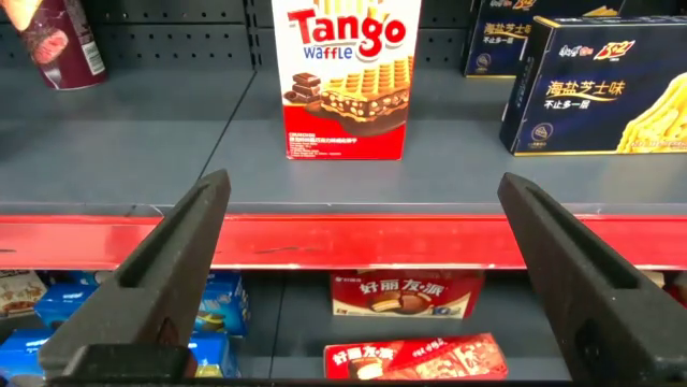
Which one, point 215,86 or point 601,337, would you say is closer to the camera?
point 601,337

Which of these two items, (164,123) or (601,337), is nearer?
(601,337)

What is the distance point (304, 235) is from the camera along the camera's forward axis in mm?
246

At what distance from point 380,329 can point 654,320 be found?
1.879ft

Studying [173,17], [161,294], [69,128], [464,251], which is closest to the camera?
[161,294]

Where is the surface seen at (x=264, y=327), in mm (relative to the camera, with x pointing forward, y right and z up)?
(604, -135, -234)

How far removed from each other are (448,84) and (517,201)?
35.4cm

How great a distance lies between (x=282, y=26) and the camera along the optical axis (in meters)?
0.23

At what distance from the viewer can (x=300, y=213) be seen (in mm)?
251

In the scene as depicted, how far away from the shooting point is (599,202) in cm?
24.5

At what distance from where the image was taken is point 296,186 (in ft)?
0.87

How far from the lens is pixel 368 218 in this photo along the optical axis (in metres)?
0.24

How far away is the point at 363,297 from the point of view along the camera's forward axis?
0.59 m

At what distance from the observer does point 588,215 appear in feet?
0.80

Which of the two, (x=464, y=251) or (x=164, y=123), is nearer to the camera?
(x=464, y=251)

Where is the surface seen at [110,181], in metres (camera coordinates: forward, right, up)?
(0.273, -0.183, 0.008)

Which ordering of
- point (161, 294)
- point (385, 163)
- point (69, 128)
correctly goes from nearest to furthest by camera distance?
point (161, 294)
point (385, 163)
point (69, 128)

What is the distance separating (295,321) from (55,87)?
1.579 ft

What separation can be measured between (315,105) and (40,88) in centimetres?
39.4

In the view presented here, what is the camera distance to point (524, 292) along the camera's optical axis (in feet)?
2.12

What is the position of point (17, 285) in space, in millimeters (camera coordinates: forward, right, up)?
(596, -558, -161)

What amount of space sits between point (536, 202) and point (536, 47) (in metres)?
0.21

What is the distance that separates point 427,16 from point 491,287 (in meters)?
0.48
